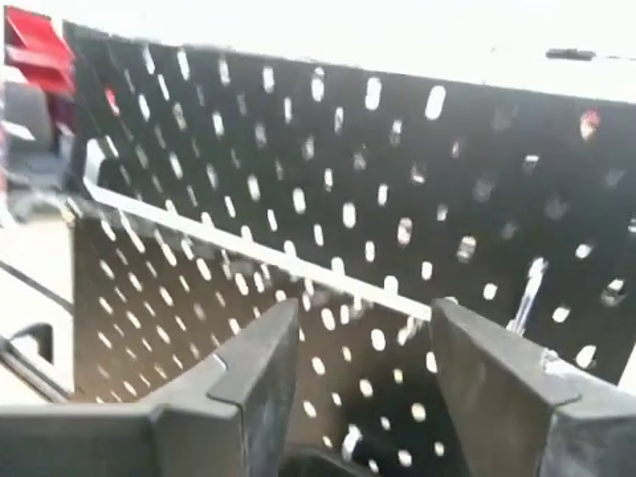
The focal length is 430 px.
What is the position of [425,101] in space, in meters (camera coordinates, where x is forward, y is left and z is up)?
(0.162, -0.041, 0.052)

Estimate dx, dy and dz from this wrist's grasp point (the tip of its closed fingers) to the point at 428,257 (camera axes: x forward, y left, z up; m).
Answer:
(0.064, -0.033, 0.011)

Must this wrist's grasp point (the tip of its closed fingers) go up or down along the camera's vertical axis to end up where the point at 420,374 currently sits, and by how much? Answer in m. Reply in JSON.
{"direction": "down", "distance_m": 0.039}

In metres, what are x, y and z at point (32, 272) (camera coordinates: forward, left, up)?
(2.426, 1.613, -0.191)

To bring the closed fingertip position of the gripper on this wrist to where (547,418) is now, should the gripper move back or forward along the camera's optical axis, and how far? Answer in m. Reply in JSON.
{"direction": "back", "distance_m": 0.050}

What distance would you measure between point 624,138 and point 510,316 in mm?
72

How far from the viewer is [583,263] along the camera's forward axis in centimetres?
14.9

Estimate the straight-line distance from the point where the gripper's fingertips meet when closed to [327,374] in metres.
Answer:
0.10

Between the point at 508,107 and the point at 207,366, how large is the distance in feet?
0.45

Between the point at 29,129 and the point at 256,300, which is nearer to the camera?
the point at 256,300

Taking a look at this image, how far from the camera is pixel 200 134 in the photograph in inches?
8.39

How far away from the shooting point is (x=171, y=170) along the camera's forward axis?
8.90 inches

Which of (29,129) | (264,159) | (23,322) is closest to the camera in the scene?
(264,159)

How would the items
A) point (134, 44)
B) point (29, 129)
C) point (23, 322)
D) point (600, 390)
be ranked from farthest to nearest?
point (29, 129) → point (23, 322) → point (134, 44) → point (600, 390)

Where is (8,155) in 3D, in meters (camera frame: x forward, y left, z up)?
(2.930, 2.110, 0.565)

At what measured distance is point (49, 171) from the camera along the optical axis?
10.548 feet

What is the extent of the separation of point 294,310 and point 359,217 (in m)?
0.09

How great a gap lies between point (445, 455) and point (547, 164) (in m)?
0.13

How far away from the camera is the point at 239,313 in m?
0.22

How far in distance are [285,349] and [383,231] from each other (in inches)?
3.98

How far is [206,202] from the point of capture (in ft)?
0.72

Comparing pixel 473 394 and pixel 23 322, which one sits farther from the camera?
pixel 23 322

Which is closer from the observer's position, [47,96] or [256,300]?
[256,300]

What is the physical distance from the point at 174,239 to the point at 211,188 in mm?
39

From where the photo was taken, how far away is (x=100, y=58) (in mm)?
234

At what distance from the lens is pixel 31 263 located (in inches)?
99.39

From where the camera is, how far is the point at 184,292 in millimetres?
238
